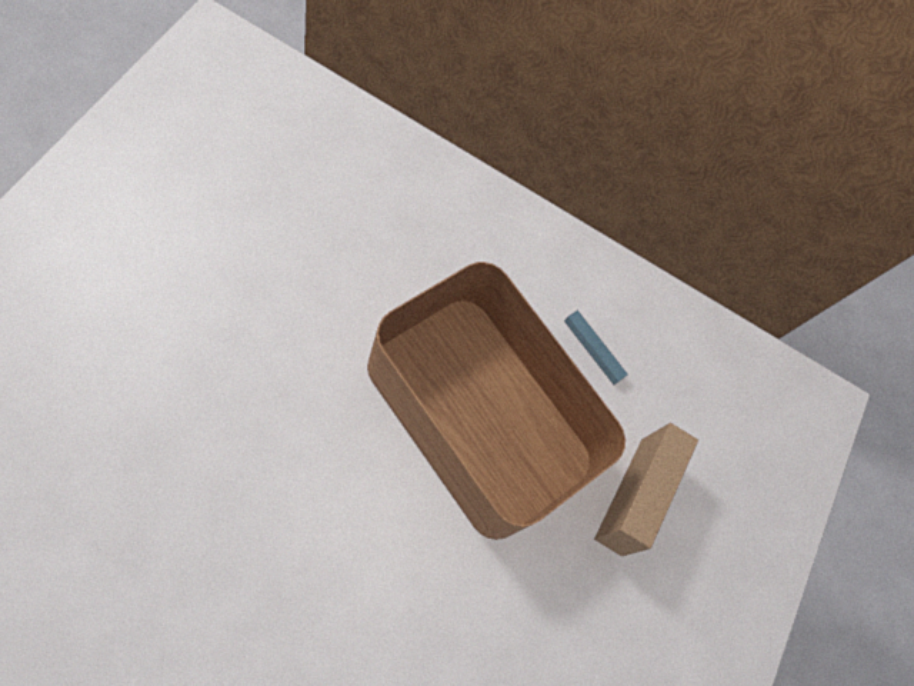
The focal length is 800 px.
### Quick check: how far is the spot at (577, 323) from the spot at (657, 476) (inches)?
7 inches

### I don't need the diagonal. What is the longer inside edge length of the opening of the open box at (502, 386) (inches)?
9 inches

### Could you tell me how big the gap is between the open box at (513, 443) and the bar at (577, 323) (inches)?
3 inches

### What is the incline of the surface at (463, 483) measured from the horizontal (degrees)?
90°

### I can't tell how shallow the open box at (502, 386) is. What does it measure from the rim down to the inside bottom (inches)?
4 inches

